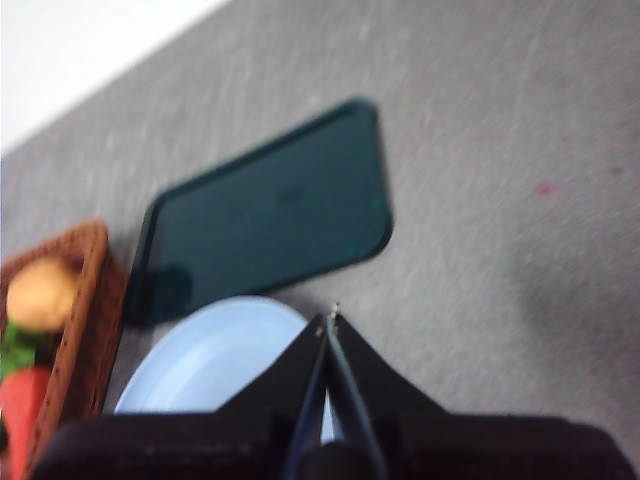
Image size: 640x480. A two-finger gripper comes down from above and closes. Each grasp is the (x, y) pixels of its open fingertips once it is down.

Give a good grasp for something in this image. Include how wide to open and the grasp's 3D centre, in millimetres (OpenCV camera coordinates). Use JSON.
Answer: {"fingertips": [[235, 287], [237, 365]], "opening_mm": 62, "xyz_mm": [-67, 63, 330]}

